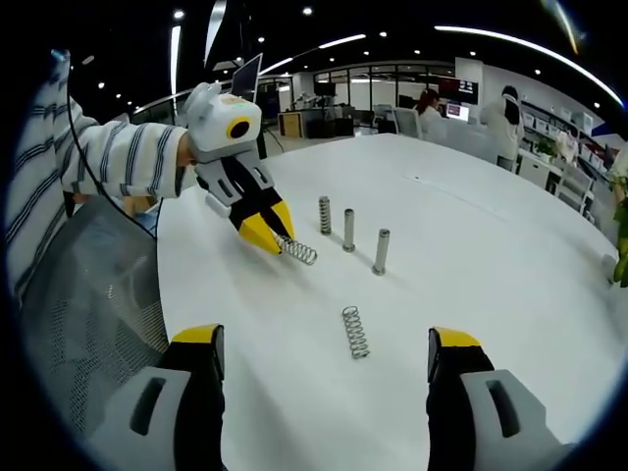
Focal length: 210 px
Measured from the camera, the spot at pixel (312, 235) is 1.0 feet away.
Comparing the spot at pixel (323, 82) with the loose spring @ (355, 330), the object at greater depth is the spot at pixel (323, 82).
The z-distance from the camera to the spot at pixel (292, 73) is 15.3 feet.
